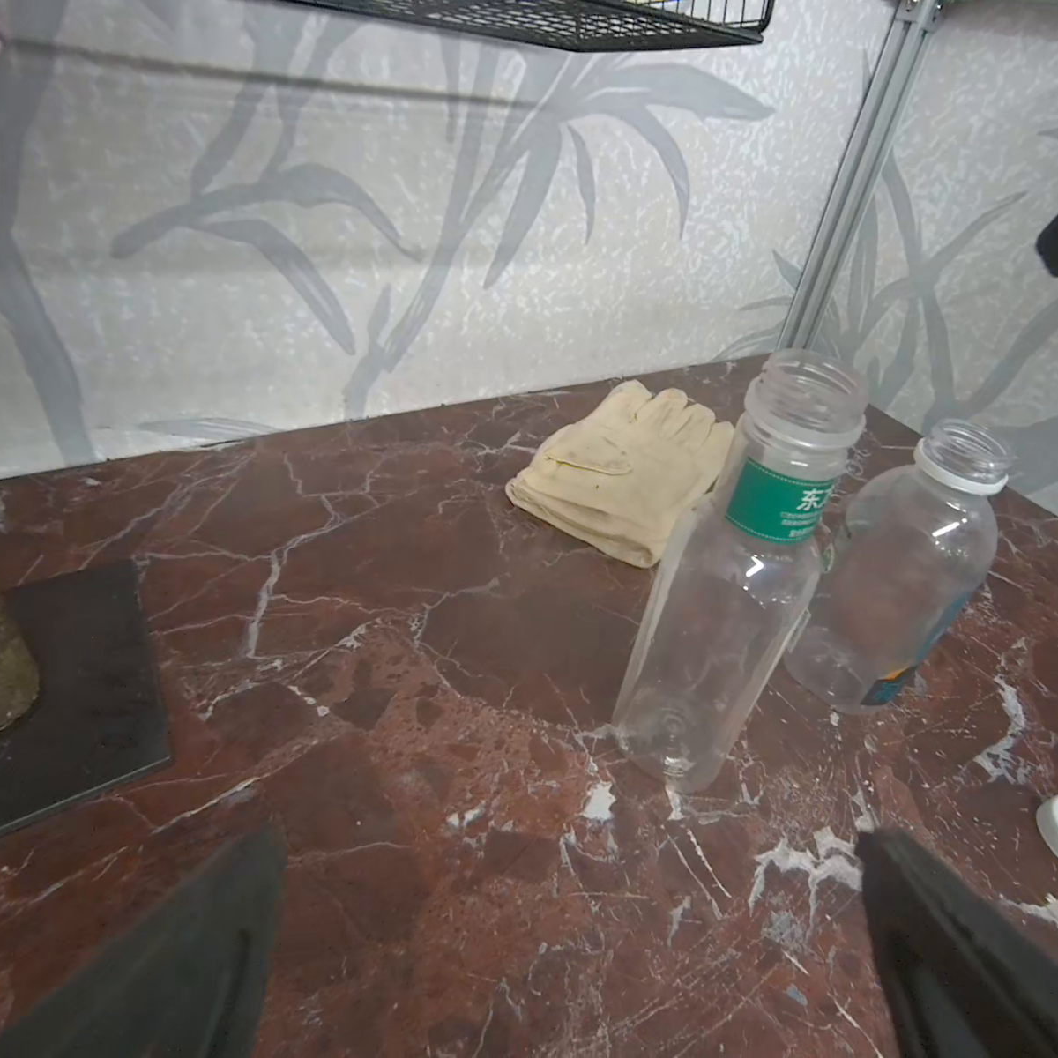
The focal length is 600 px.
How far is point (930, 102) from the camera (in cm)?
65.3
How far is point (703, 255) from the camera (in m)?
0.68
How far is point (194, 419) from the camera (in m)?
0.48
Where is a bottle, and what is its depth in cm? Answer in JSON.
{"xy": [738, 575], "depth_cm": 22.9}
